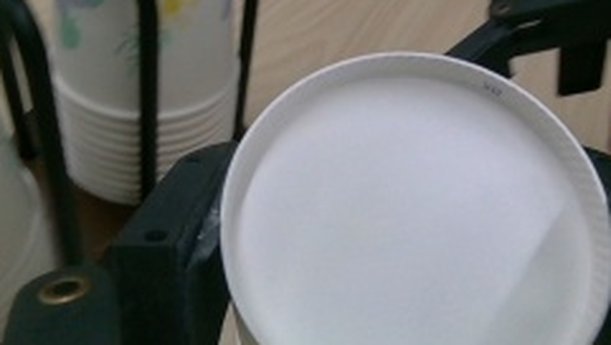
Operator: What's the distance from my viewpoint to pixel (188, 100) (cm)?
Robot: Somewhere near 20.4 centimeters.
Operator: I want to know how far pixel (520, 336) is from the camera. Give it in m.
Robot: Looks like 0.074 meters.
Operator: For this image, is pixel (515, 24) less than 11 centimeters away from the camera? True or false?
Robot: False
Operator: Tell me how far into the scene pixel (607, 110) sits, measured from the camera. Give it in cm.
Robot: About 38.4 centimeters from the camera.
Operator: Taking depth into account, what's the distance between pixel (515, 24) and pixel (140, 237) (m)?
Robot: My estimate is 0.156 meters.
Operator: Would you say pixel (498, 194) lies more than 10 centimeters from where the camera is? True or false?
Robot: False
